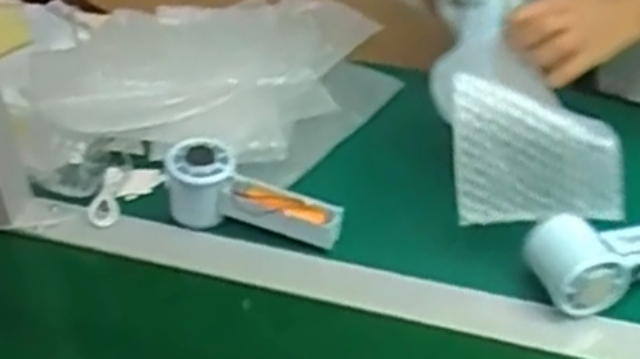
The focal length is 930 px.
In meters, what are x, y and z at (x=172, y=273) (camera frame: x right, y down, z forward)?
(-0.122, 0.077, 0.760)

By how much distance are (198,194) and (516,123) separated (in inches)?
10.34

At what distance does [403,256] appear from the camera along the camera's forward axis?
81.3 centimetres

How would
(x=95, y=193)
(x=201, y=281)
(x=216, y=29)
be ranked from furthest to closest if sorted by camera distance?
(x=216, y=29), (x=95, y=193), (x=201, y=281)

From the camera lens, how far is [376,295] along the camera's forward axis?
73.5cm

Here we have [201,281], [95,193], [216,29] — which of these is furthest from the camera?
[216,29]

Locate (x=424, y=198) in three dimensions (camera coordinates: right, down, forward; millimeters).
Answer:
(91, 17, 818)

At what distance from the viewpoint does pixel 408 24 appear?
1411mm

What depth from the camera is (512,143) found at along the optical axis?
727 millimetres

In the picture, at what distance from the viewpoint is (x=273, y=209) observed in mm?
773

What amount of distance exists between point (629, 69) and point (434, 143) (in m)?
0.303

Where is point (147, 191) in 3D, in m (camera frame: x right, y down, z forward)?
(-0.157, 0.011, 0.838)

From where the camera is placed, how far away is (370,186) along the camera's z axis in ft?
2.727

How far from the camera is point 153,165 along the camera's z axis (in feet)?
2.807

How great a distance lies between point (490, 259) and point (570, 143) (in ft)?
0.416

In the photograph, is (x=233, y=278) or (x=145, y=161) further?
(x=145, y=161)

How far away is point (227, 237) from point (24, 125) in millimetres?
223

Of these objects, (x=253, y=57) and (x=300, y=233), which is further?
(x=253, y=57)

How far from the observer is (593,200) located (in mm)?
730

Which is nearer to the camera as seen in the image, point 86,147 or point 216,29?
point 86,147

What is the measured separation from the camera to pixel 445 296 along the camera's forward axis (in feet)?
2.427

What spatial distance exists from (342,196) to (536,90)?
188mm

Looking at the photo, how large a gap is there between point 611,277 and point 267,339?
266 millimetres
